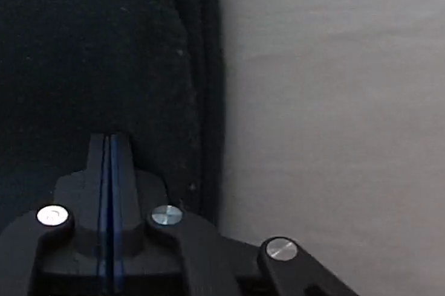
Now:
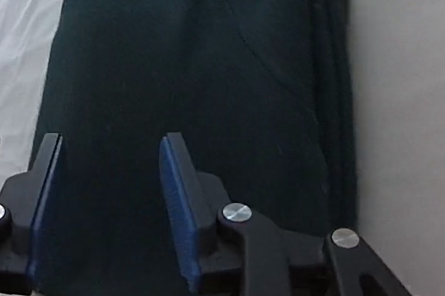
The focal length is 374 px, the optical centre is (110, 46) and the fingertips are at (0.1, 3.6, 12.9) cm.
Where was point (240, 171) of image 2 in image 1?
[82, 37]
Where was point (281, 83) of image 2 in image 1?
out of view
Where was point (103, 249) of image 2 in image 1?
out of view
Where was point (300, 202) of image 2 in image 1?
[151, 71]
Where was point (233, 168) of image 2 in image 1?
[74, 34]
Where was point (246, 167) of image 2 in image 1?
[89, 32]
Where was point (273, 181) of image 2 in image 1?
[119, 47]
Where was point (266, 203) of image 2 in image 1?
[113, 74]
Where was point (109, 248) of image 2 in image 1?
out of view
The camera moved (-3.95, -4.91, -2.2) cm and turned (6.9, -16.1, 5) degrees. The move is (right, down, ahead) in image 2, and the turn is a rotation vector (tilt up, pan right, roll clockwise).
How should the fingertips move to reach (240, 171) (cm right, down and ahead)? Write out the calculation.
Match in image 1: (82, 37)
Lens distortion: too large to triangulate
Estimated depth ≈ 14.9 cm
Right of the camera ≈ 5.7 cm
Down from the camera ≈ 5.4 cm
Offset = (right, down, depth) − fingertips = (5.7, 5.4, 14.9) − (0.1, 3.6, 12.9) = (5.6, 1.8, 2.0) cm
Between the fingers? no
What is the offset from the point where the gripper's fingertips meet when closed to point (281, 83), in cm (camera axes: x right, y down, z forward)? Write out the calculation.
Match in image 1: out of view, so can't triangulate
Estimated depth ≈ 15.9 cm
Right of the camera ≈ 7.9 cm
Down from the camera ≈ 1.7 cm
Offset = (right, down, depth) − fingertips = (7.9, 1.7, 15.9) − (0.1, 3.6, 12.9) = (7.8, -1.9, 3.0) cm
Between the fingers? no
